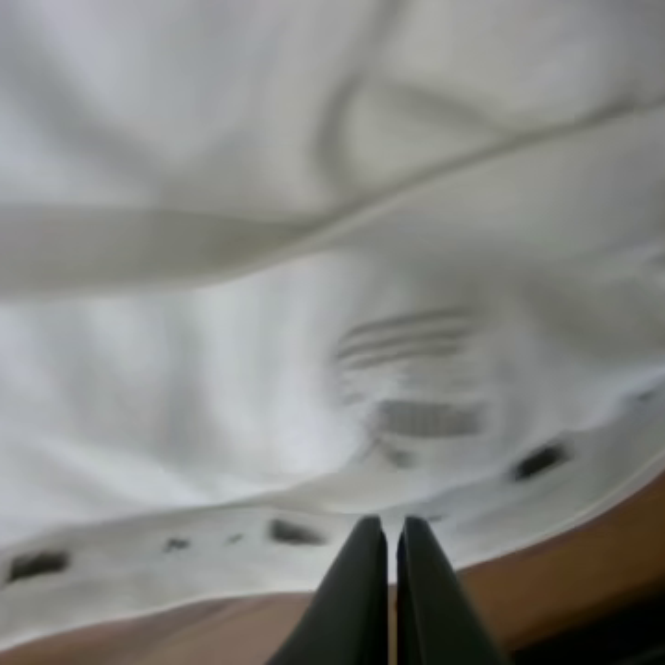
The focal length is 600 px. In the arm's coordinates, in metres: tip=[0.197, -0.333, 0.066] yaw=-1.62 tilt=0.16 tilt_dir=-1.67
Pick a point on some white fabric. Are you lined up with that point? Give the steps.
White fabric: at (276, 270)
Going straight down, the gripper lands at: (374, 444)
Offset right in the picture ≈ -0.017 m
Offset up in the picture ≈ 0.033 m
Picture right, in the arm's axes = (cos(yaw), sin(yaw)) = (cos(-1.62), sin(-1.62)) = (-0.049, -0.999)
Picture up, in the arm's axes = (-sin(yaw), cos(yaw)) = (0.999, -0.049)
Move = offset right × picture right + offset up × picture up = -0.017 × (-0.049, -0.999) + 0.033 × (0.999, -0.049) = (0.034, 0.015) m
New position = tip + move = (0.197, -0.333) + (0.034, 0.015) = (0.231, -0.318) m
Distance to move = √(0.034² + 0.015²) = 0.037 m
Lined up (within 0.02 m)? 0.037 ≥ 0.02, so no
